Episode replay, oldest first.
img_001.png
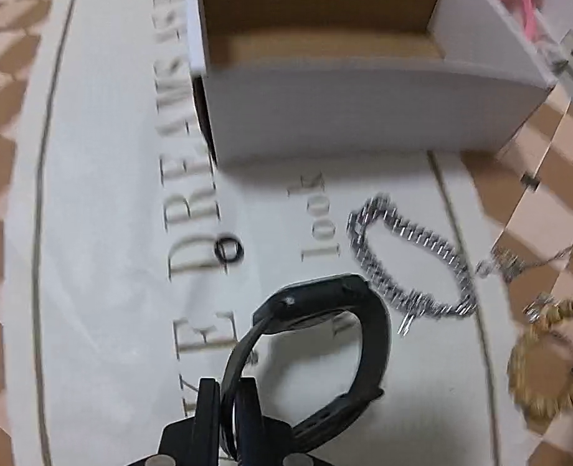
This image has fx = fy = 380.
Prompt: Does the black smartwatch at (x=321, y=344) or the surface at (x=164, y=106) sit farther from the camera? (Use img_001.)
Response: the surface at (x=164, y=106)

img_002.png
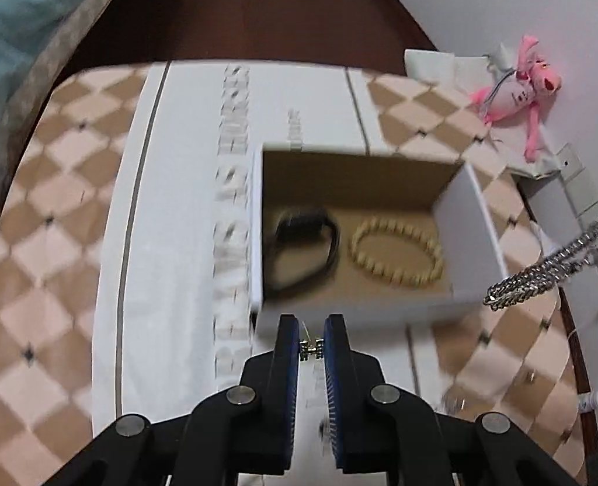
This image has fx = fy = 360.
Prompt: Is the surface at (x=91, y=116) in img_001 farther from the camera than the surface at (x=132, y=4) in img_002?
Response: no

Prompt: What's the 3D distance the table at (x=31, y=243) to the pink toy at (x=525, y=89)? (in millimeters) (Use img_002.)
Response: 1009 mm

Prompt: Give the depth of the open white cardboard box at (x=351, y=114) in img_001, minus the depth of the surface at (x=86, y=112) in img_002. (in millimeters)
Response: -158 mm

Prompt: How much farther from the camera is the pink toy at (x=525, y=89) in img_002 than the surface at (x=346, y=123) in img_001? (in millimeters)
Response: 534 mm

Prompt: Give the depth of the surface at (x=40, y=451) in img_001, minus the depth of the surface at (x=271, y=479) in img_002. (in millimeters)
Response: -76 mm

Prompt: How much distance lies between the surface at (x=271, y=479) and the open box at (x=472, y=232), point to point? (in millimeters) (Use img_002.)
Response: 245 mm

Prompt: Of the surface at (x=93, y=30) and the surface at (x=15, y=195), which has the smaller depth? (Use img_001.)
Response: the surface at (x=15, y=195)

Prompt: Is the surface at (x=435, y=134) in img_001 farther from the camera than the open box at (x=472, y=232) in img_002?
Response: no

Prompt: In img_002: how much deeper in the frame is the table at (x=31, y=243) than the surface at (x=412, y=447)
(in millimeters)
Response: 193 mm

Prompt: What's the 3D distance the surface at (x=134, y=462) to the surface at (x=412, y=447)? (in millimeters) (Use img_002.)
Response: 58 mm

